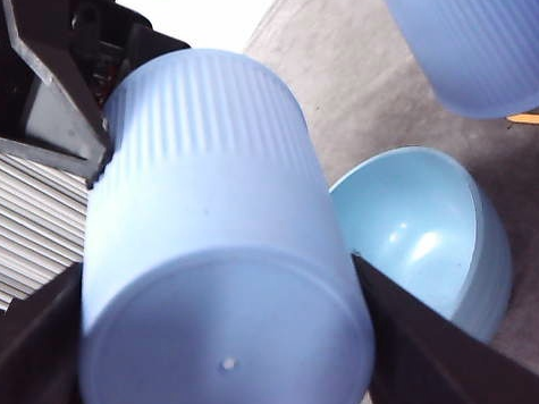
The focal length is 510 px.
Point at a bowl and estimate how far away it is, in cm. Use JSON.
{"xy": [423, 224], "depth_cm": 28.0}
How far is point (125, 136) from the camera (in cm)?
12.0
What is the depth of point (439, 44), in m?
0.232
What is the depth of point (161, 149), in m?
0.107
